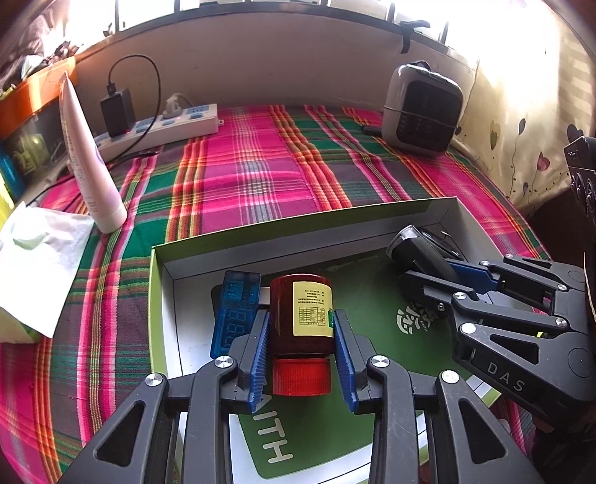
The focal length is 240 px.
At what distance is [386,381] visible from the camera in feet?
0.21

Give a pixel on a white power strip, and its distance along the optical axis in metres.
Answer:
(162, 126), 0.259 metres

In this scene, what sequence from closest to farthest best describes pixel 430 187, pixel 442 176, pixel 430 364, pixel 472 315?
pixel 472 315, pixel 430 364, pixel 430 187, pixel 442 176

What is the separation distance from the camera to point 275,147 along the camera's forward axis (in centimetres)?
27.0

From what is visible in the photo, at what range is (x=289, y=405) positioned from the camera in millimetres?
100

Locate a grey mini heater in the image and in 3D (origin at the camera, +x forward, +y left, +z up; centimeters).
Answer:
[422, 110], at (25.4, -17.0, 18.3)

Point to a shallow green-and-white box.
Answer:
(162,286)

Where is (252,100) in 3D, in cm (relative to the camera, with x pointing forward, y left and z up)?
(40.3, 9.1, 28.3)

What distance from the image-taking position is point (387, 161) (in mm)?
276

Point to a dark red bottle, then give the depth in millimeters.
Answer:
[300, 313], 99 millimeters

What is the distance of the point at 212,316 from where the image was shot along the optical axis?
0.13 meters

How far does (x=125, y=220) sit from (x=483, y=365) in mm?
268

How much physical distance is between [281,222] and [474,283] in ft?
0.44

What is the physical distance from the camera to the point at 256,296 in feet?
0.41

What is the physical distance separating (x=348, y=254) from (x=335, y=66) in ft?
1.35

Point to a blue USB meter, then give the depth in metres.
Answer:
(233, 310), 0.117 metres

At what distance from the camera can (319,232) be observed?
0.15 meters

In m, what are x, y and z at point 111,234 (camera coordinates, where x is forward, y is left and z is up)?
(0.162, 0.167, 0.009)

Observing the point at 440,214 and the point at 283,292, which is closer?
the point at 283,292

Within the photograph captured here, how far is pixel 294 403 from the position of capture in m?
0.10

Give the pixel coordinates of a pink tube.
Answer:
[93, 156]

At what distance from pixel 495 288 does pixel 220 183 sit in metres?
0.24

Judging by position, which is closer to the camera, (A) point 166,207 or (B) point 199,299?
(B) point 199,299
